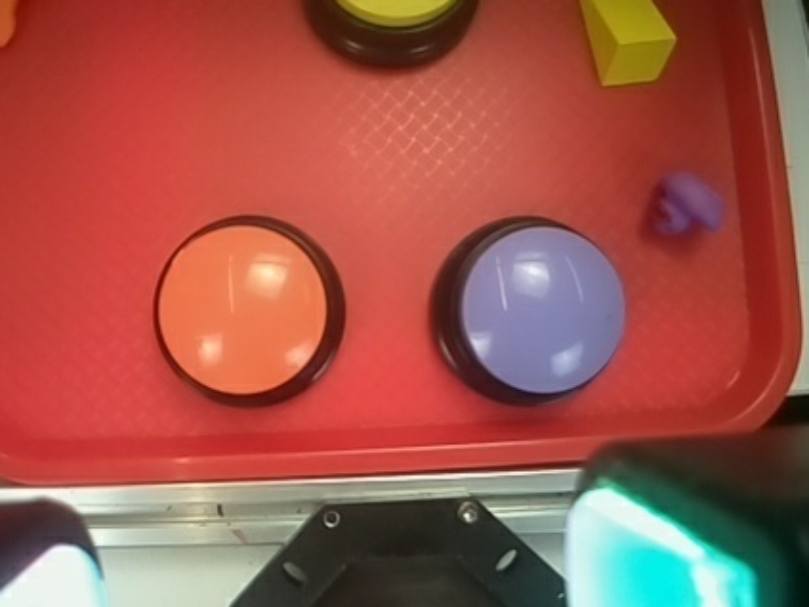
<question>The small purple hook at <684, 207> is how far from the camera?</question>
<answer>11.5 in</answer>
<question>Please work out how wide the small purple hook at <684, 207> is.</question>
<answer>1.2 in</answer>
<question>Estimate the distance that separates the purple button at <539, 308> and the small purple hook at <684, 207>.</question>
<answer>3.6 in</answer>
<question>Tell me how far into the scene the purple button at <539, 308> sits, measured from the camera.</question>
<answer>10.8 in</answer>
